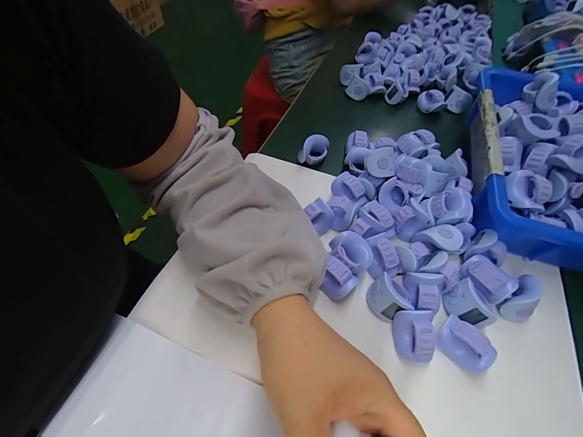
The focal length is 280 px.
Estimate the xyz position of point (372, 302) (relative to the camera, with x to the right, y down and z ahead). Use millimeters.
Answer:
(73, 75, 255)

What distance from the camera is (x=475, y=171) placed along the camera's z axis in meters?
0.331

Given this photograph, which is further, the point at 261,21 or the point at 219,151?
the point at 261,21

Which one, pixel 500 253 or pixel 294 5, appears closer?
pixel 500 253

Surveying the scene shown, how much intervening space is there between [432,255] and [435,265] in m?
0.018

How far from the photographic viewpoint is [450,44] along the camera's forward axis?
1.679 feet

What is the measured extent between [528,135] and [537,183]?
0.065 metres

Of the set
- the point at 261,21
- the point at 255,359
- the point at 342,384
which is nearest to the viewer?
the point at 342,384

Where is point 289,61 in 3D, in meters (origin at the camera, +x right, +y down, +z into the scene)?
(-0.007, -0.452, 0.816)

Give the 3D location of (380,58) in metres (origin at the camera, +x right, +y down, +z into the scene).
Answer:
(0.149, -0.269, 0.478)

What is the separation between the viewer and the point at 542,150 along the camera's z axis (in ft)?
0.927

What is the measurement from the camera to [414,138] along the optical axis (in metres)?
0.356

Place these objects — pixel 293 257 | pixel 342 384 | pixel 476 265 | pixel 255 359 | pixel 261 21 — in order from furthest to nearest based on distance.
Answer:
pixel 261 21, pixel 476 265, pixel 255 359, pixel 293 257, pixel 342 384

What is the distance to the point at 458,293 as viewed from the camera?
249 mm

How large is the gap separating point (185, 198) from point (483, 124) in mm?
318

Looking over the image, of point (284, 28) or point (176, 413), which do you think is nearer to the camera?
point (176, 413)

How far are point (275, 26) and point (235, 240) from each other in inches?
32.28

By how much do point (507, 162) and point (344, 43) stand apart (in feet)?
2.032

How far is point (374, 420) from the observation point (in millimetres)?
153

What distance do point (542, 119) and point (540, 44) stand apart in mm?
260

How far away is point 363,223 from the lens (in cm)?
27.2

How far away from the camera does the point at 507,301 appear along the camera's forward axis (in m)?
0.246

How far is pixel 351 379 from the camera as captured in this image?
0.512ft
